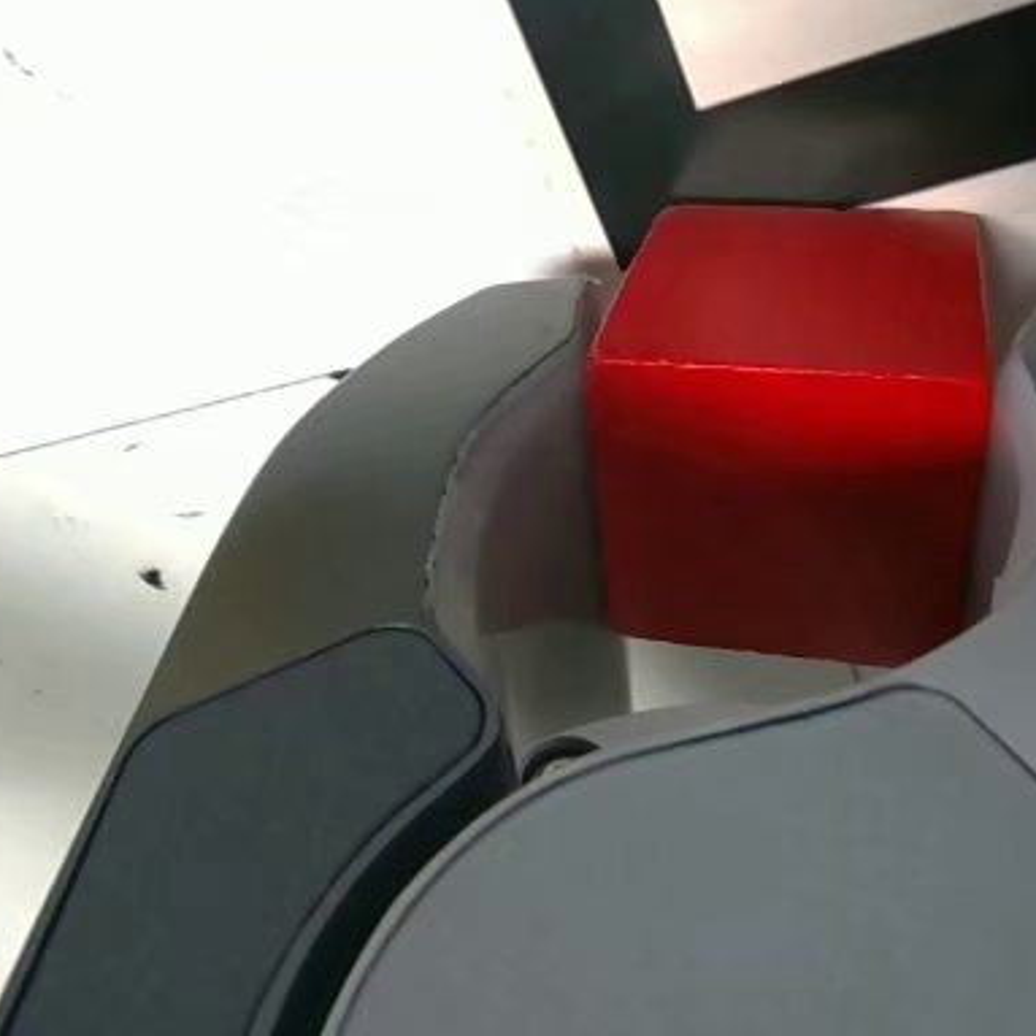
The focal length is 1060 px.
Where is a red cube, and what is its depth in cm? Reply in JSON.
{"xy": [791, 393], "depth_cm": 10.3}
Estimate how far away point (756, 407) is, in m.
0.104
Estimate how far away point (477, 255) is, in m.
0.153
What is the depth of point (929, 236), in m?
0.124
